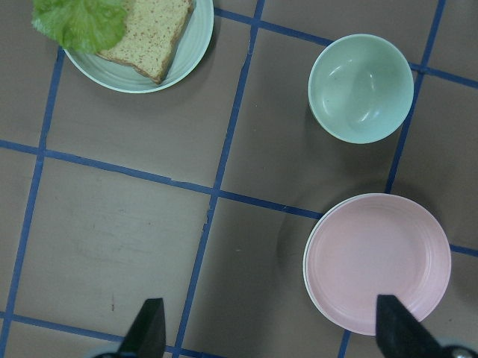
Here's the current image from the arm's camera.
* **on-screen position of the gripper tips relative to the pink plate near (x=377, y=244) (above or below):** Below.
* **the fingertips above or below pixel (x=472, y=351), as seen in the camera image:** Above.
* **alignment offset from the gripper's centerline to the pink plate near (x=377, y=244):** Right: 0.185 m; down: 0.071 m.
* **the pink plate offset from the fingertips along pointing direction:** 0.333 m.
